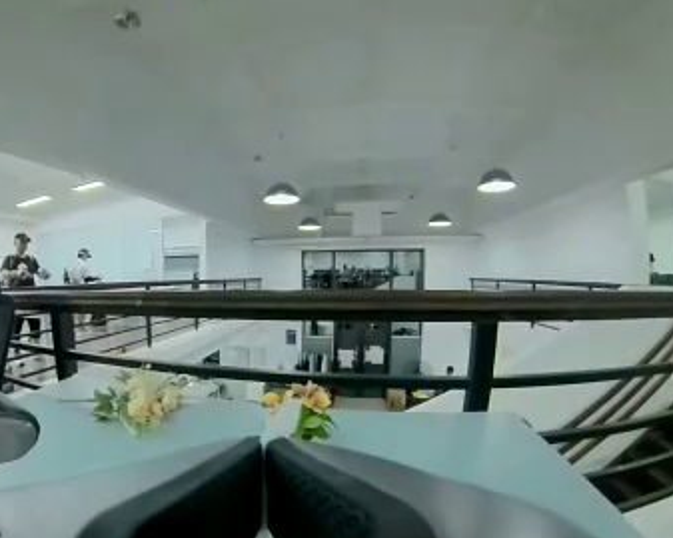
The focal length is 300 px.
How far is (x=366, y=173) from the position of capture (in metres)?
5.865

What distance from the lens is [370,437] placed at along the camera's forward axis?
51.8 centimetres

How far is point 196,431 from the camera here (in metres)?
0.479

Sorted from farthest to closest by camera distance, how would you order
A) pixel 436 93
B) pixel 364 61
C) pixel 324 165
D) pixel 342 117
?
pixel 324 165 > pixel 342 117 > pixel 436 93 > pixel 364 61

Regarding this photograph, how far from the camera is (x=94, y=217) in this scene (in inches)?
182.36

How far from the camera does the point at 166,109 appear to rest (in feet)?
10.369

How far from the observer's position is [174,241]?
5206mm

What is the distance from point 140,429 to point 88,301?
23.57 inches

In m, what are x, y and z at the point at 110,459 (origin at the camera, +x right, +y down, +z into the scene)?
(-0.352, 0.308, 0.342)

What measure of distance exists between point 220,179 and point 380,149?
9.083 feet

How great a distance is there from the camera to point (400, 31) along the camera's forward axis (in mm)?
2600

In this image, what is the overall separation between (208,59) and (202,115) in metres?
1.049

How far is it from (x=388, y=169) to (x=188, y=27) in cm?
421.0

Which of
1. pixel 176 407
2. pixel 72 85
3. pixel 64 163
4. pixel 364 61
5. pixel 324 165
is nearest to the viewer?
pixel 176 407

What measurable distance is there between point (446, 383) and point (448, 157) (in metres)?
5.250

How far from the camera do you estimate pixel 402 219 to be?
6677 millimetres

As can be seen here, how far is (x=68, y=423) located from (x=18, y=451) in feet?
1.704

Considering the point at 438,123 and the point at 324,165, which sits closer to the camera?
the point at 438,123

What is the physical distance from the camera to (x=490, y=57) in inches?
113.83

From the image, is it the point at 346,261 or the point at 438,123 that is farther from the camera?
the point at 346,261

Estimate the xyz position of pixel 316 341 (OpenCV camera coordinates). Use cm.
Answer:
(-49.8, 190.3, 783.6)

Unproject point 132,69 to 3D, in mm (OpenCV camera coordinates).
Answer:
(-2044, -2214, 2447)

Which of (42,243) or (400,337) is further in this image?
(400,337)
